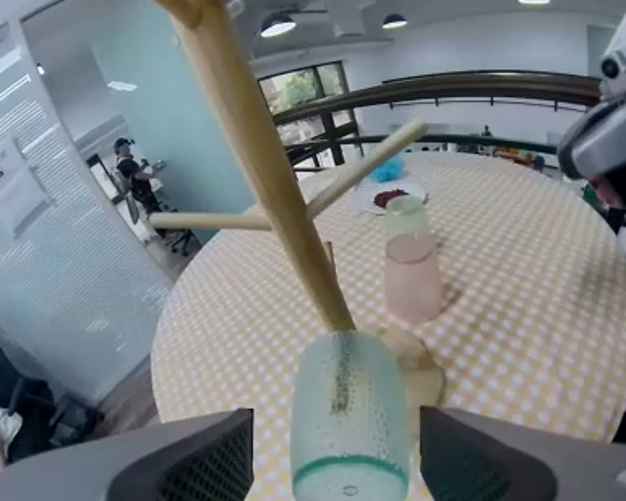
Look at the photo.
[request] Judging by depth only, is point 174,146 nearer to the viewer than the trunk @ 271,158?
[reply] No.
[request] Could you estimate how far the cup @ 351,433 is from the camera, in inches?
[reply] About 4 in.
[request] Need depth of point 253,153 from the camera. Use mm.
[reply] About 101 mm.
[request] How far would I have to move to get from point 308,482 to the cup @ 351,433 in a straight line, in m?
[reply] About 0.03 m.
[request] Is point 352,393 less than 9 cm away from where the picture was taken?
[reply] No.
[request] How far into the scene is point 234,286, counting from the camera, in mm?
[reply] About 503 mm.
